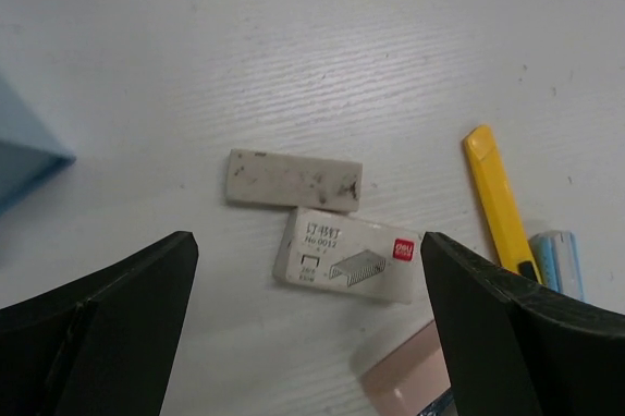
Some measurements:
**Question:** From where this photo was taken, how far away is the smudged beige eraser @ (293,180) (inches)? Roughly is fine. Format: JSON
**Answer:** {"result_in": 7}

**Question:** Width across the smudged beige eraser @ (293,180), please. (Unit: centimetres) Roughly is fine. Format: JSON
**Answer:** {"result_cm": 2}

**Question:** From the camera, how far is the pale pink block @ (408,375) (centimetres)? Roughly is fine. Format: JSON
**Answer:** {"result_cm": 17}

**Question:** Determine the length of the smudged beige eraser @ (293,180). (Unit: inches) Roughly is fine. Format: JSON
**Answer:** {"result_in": 2}

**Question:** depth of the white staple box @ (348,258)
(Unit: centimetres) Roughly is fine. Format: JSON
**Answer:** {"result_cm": 17}

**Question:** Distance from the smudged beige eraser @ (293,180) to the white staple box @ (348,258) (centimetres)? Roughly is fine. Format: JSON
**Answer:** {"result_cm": 4}

